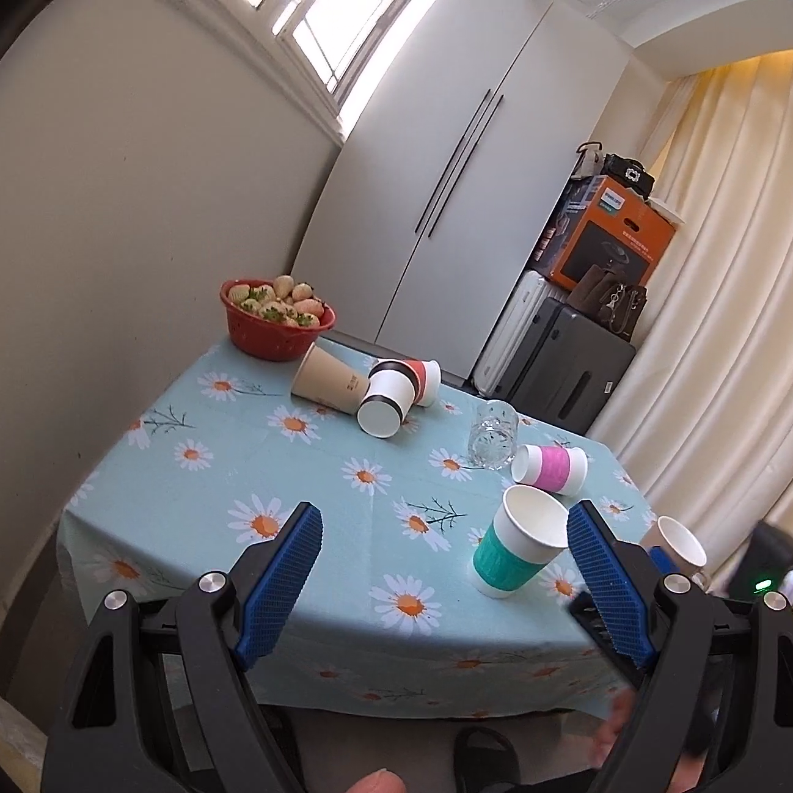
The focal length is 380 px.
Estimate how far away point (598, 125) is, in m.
1.437
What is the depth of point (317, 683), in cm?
28.8
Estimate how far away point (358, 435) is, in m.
0.450
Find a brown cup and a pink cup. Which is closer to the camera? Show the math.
Brown cup: at (324, 379), depth ≈ 43.6 cm
Pink cup: at (555, 470), depth ≈ 49.9 cm
Compare the depths: 43.6 < 49.9
Closer to the camera: brown cup
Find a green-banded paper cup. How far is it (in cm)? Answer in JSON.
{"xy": [525, 536], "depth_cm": 27.9}
